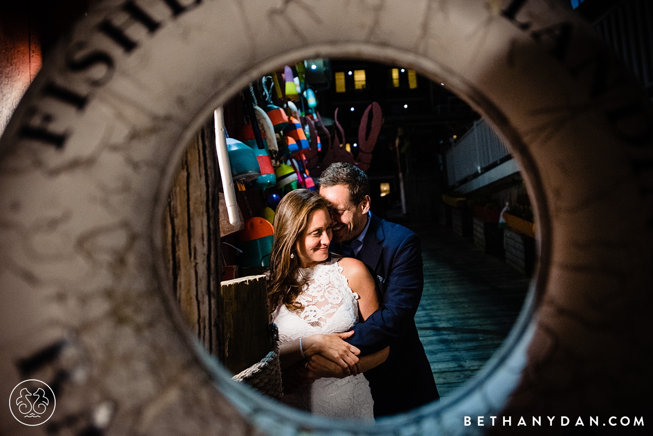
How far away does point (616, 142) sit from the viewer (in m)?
0.48

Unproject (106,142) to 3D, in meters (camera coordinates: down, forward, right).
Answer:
(-0.10, 0.49, -0.30)

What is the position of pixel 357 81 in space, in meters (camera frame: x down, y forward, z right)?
(-7.12, 18.89, 1.64)

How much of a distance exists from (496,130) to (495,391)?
0.38 m

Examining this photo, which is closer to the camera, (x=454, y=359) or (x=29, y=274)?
(x=29, y=274)

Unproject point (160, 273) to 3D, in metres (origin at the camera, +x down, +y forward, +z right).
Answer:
(0.08, 0.52, -0.24)

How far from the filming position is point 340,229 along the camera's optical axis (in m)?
1.92

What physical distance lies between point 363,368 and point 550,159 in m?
1.23

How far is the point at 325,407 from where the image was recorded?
4.91 ft

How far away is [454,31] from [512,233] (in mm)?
6572

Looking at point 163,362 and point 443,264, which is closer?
point 163,362

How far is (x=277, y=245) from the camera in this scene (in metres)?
1.62

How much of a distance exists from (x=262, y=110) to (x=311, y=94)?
289 centimetres

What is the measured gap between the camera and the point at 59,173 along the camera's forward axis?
47 centimetres

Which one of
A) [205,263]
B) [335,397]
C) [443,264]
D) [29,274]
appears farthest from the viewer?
[443,264]

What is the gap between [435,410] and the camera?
0.54 meters

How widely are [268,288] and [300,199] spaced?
41 cm

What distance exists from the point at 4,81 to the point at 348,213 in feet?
4.53

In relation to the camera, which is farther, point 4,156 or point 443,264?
point 443,264

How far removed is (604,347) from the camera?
1.56 feet

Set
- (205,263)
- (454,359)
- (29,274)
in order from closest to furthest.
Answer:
(29,274)
(205,263)
(454,359)

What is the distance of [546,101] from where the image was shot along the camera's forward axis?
487mm

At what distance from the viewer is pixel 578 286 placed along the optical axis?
0.48m
